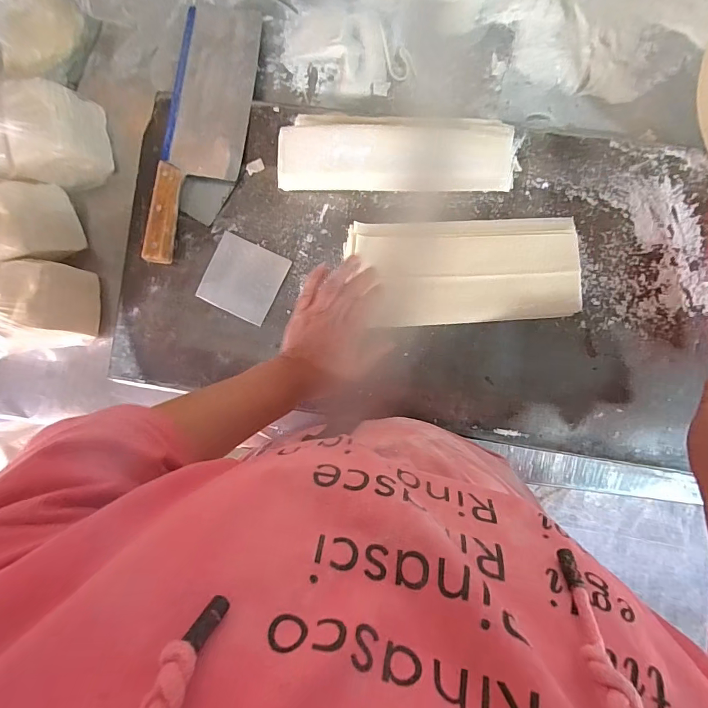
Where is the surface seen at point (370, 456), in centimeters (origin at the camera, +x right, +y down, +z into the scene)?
(0.9, 5.7, 22.7)

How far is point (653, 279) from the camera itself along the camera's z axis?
46.8cm

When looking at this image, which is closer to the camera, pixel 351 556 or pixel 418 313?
pixel 351 556

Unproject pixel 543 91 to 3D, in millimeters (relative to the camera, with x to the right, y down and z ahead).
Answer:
(225, -312, 490)

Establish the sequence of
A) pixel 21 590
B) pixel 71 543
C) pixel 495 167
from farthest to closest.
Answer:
pixel 495 167 > pixel 71 543 > pixel 21 590

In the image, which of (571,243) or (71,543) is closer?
(71,543)

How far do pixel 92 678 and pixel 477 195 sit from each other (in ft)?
1.652

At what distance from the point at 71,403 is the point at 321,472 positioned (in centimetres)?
46.9

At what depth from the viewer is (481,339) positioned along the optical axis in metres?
0.478

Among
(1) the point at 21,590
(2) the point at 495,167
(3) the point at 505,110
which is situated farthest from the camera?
(3) the point at 505,110

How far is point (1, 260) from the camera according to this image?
1.481 ft

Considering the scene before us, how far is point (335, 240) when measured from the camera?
48.6cm

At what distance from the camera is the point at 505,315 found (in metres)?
0.473

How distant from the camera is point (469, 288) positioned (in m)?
0.469

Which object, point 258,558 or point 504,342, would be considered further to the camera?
point 504,342

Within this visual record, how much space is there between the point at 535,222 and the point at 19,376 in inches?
26.14

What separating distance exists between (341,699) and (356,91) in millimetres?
570

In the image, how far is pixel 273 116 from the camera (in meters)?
0.493

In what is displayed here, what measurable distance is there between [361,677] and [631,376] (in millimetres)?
464

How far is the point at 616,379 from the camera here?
1.555 ft

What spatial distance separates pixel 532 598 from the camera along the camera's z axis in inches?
7.20

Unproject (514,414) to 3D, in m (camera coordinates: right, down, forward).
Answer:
(0.188, 0.071, 0.481)

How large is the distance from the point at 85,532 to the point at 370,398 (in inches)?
12.56
